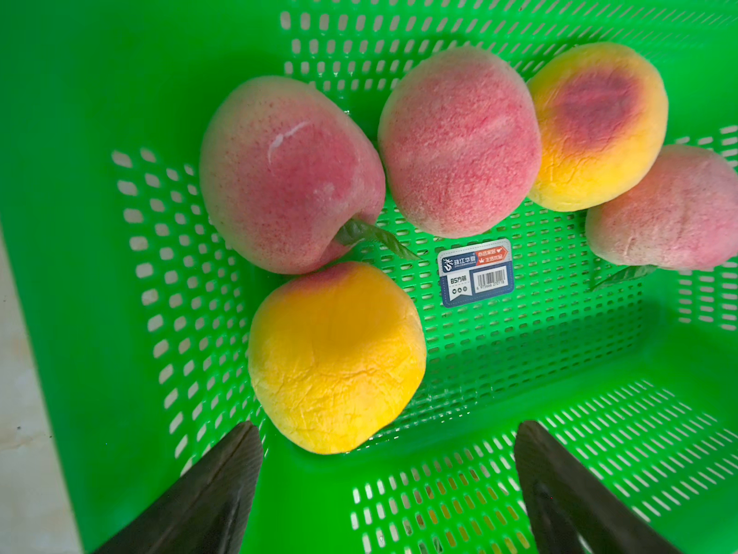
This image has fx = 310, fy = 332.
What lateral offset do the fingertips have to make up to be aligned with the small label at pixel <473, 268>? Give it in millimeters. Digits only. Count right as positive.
58
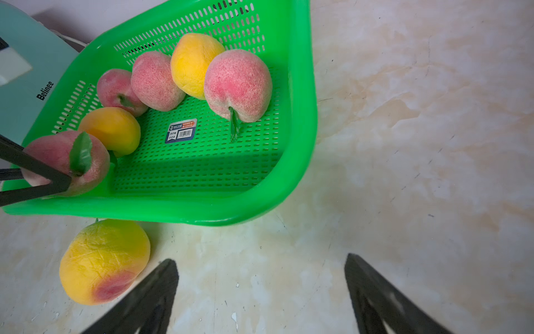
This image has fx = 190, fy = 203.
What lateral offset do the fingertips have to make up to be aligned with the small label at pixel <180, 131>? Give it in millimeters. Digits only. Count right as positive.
-128
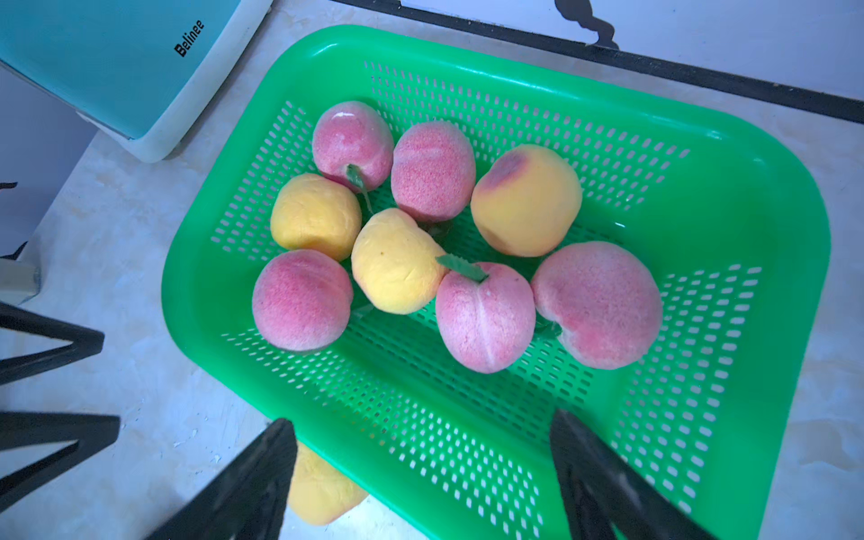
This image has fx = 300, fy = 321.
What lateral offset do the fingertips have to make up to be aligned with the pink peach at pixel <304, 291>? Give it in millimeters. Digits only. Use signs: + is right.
-85
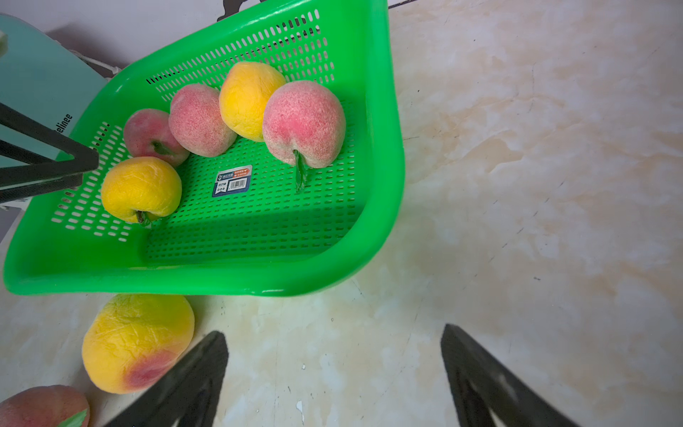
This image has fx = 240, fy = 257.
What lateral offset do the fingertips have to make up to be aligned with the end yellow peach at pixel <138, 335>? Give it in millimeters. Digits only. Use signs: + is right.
-157
